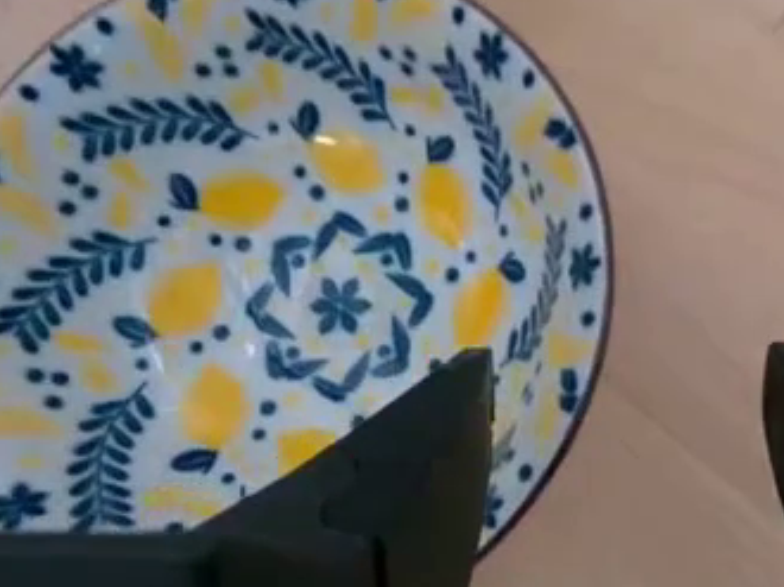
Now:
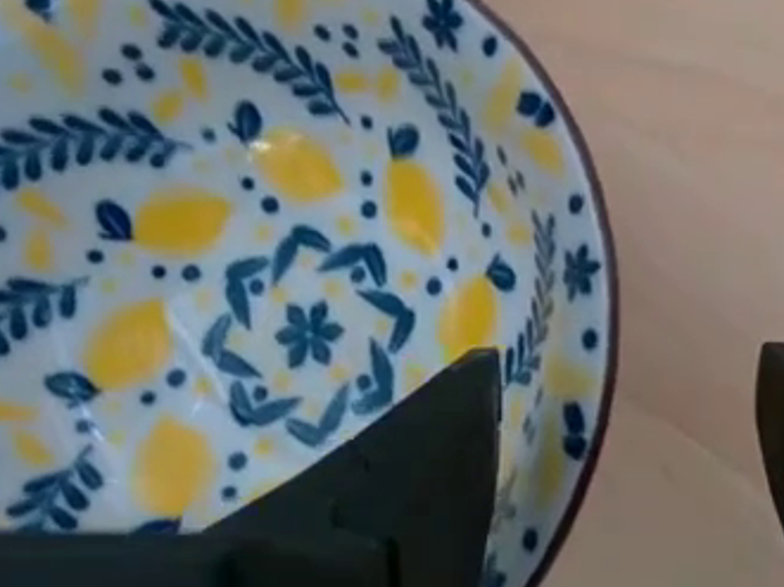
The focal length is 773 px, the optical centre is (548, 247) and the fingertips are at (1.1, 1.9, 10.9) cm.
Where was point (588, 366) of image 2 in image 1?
[584, 340]
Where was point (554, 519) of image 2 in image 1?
[546, 460]
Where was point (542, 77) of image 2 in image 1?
[569, 109]
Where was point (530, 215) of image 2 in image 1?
[545, 218]
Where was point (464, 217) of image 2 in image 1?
[485, 218]
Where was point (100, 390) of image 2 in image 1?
[159, 335]
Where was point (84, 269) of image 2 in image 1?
[154, 231]
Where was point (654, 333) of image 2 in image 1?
[637, 326]
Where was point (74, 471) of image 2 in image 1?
[132, 401]
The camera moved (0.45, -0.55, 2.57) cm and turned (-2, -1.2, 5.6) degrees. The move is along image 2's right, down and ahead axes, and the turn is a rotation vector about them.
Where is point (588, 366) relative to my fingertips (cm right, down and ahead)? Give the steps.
Same point in image 1: (584, 340)
Lens distortion: small
Corrected for the turn = (584, 340) rotated by (2, 1.2, -5.6) degrees = (608, 308)
Shift in y = 308 - 366 = -58 px
Pixels from centre = 308 - 247 = 61 px
Depth = (focal length · move down - pixels from centre · move ahead) / shift = (773 · (-0.55) - 61 · 2.57) / (-58) = (-425.15 - 156.77) / (-58) = -581.92 / (-58) = 10.0 cm
Right of the camera = (x - centre x) · depth / focal length = (588 - 548) · 10.0 / 773 = 0.5 cm
Down from the camera = (y - centre y) · depth / focal length = (366 - 247) · 10.0 / 773 = 1.5 cm
From the fingertips = (right, down, depth) - fingertips = (0.5, 1.5, 10.0) - (1.1, 1.9, 10.9) = (-0.6, -0.4, -0.9) cm
Between the fingers? yes
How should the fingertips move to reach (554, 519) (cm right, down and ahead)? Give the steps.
Same point in image 1: (546, 460)
Lens distortion: small
Corrected for the turn = (546, 460) rotated by (2, 1.2, -5.6) degrees = (581, 430)
Shift in y = 430 - 519 = -89 px
Pixels from centre = 430 - 247 = 183 px
Depth = (focal length · move down - pixels from centre · move ahead) / shift = (773 · (-0.55) - 183 · 2.57) / (-89) = (-425.15 - 470.31) / (-89) = -895.46 / (-89) = 10.1 cm
Right of the camera = (x - centre x) · depth / focal length = (554 - 548) · 10.1 / 773 = 0.1 cm
Down from the camera = (y - centre y) · depth / focal length = (519 - 247) · 10.1 / 773 = 3.6 cm
From the fingertips = (right, down, depth) - fingertips = (0.1, 3.6, 10.1) - (1.1, 1.9, 10.9) = (-1.0, 1.7, -0.8) cm
Between the fingers? maybe
